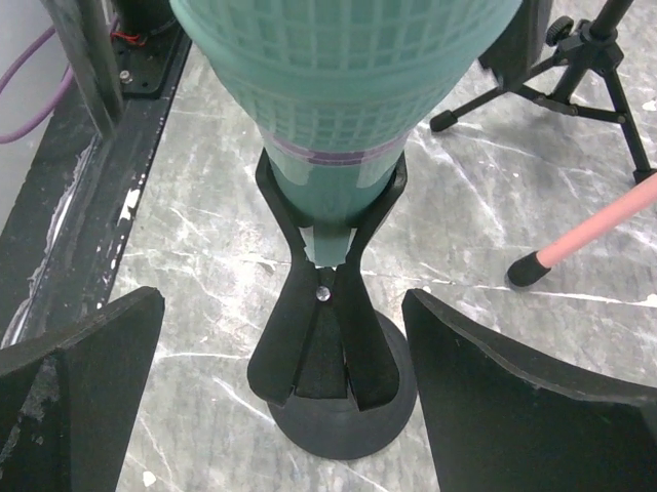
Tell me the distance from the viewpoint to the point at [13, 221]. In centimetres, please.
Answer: around 38.4 cm
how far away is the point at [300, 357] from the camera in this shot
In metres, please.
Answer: around 0.116 m
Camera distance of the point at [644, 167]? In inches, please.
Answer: around 14.1 in
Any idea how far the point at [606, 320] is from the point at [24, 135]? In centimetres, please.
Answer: around 53.7 cm
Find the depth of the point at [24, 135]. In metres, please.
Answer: around 0.421 m
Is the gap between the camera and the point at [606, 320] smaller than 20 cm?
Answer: no
